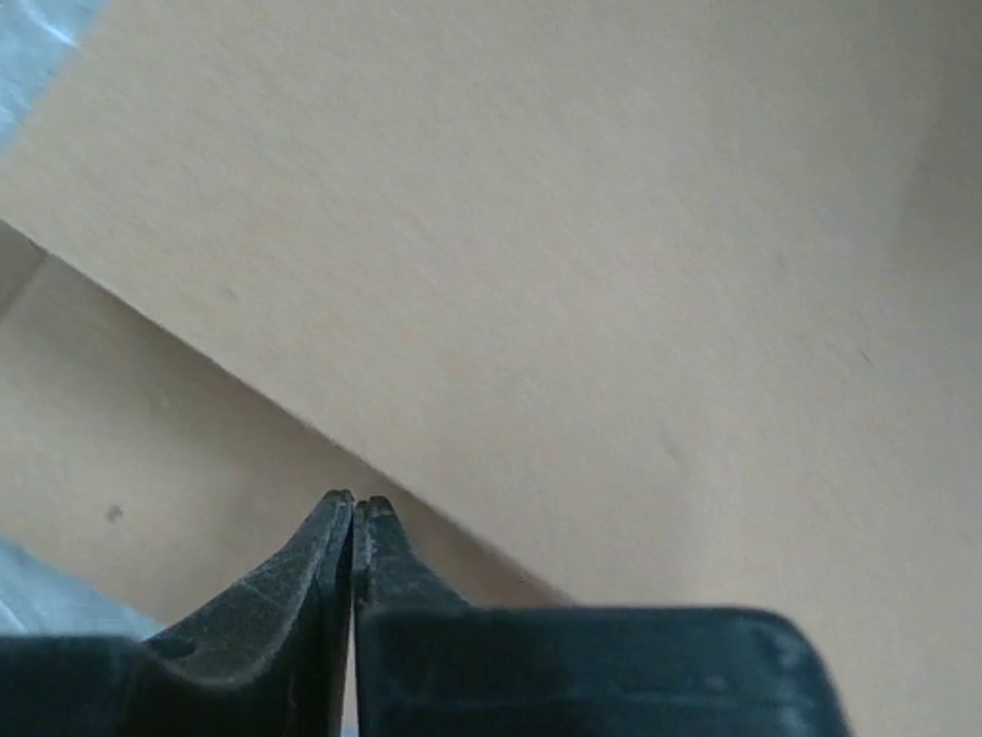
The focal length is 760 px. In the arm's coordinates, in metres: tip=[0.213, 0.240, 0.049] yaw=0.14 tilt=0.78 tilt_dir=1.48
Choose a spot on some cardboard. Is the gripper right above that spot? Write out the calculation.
Cardboard: at (604, 244)
Going straight down, the gripper lands at: (339, 467)
Error right in the picture ~ 0.036 m
Error up in the picture ~ 0.048 m
Picture right, in the arm's axes = (cos(yaw), sin(yaw)) = (cos(0.14), sin(0.14)) = (0.990, 0.140)
Picture up, in the arm's axes = (-sin(yaw), cos(yaw)) = (-0.140, 0.990)
Move = error right * picture right + error up * picture up = 0.036 * (0.990, 0.140) + 0.048 * (-0.140, 0.990) = (0.029, 0.053) m
Target = tip + move = (0.213, 0.240) + (0.029, 0.053) = (0.242, 0.293) m
Length of the move = sqrt(0.029**2 + 0.053**2) = 0.060 m
Lined up (within 0.02 m)? 0.060 >= 0.02, so no
